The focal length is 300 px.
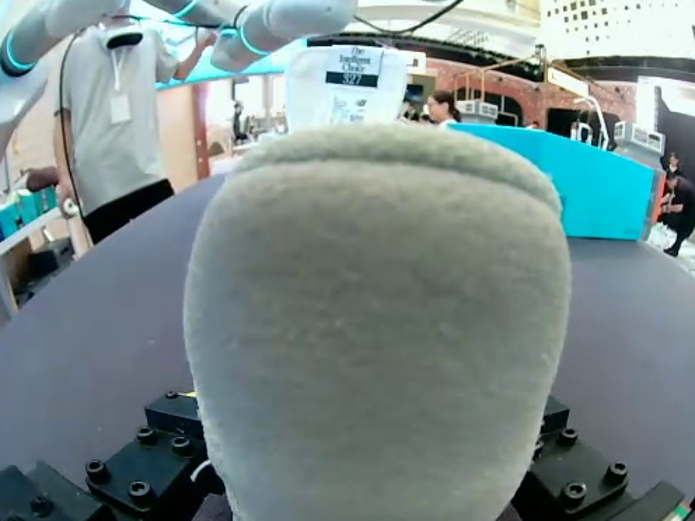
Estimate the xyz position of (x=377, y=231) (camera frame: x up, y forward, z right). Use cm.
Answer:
(0.4, 4.0, 0.4)

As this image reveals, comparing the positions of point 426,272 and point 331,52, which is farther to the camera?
point 331,52

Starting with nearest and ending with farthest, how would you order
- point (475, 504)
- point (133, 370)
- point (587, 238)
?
point (475, 504) → point (133, 370) → point (587, 238)

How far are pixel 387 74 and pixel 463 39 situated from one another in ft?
21.762

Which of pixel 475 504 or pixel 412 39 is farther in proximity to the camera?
pixel 412 39

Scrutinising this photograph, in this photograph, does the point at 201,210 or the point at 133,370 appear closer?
the point at 133,370

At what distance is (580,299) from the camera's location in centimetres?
20.4

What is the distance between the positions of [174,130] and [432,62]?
490.2cm

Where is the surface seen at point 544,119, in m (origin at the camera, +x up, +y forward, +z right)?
(2.917, 4.514, 3.941)

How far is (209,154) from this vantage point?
3805mm

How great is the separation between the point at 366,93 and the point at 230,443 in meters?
0.174

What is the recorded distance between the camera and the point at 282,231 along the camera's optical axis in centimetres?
4.1

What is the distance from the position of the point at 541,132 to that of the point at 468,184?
0.358m

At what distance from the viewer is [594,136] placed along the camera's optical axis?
3.359 metres

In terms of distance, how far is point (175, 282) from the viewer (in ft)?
0.802

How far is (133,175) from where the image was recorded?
2.440 ft

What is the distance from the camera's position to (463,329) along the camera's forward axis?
38 millimetres

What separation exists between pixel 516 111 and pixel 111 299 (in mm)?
6531

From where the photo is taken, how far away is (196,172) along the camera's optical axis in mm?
3787

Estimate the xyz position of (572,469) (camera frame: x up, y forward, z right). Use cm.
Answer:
(-5.0, 4.1, 5.4)

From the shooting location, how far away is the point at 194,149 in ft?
12.002

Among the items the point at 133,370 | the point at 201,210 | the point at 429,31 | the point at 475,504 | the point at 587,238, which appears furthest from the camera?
the point at 429,31

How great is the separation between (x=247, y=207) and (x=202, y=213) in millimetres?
472
